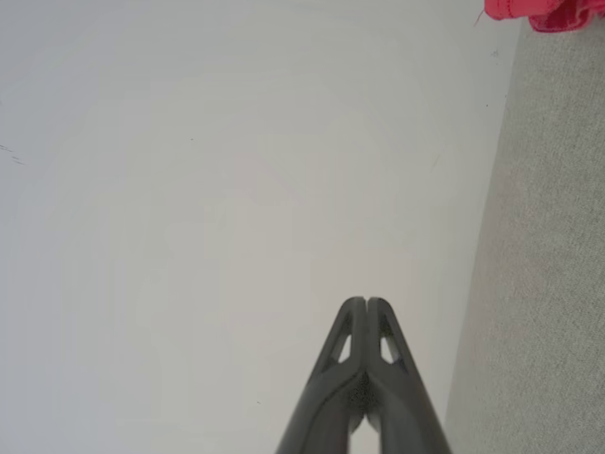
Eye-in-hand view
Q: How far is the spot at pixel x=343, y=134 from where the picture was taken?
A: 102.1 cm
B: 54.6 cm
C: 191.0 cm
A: B
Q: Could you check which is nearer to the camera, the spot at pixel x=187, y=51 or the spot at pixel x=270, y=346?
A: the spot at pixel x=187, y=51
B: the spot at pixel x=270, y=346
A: A
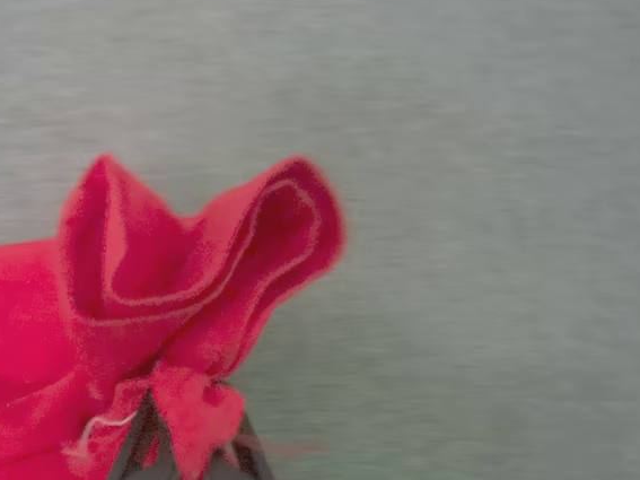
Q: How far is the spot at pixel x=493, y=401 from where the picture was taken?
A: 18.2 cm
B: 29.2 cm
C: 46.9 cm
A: A
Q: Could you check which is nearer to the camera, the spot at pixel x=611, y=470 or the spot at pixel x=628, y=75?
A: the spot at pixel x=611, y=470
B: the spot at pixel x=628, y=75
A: A
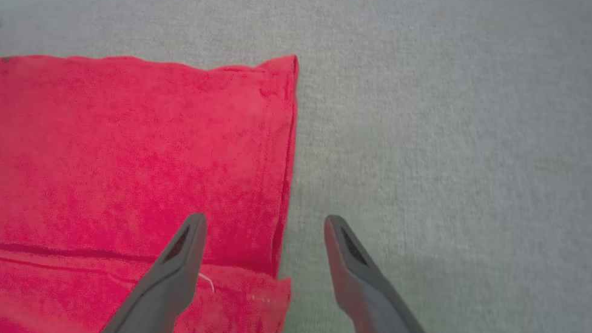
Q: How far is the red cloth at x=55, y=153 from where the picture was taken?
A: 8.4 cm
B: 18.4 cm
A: B
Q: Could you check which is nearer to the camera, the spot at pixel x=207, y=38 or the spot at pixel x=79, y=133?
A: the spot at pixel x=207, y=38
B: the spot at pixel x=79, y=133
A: B
